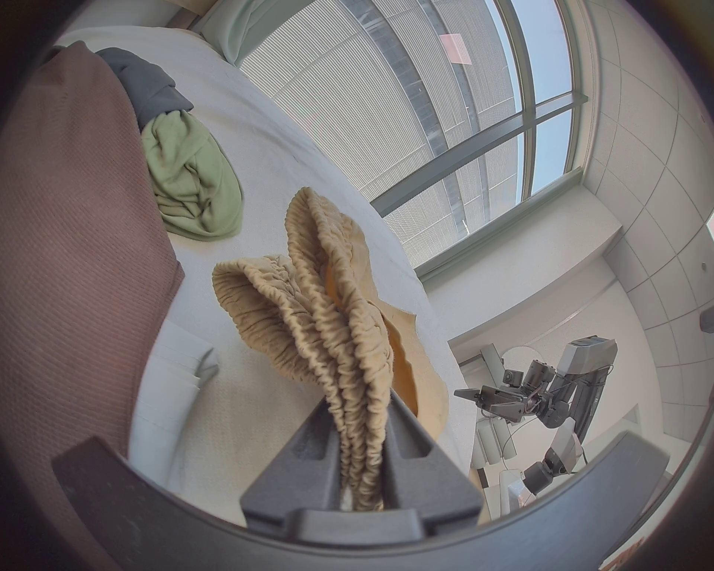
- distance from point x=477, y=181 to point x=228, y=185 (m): 1.95
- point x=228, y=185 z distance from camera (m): 0.14
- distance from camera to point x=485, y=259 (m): 1.85
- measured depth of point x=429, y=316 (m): 0.90
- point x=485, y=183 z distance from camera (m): 1.46
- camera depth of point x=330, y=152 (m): 1.06
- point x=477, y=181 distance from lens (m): 1.42
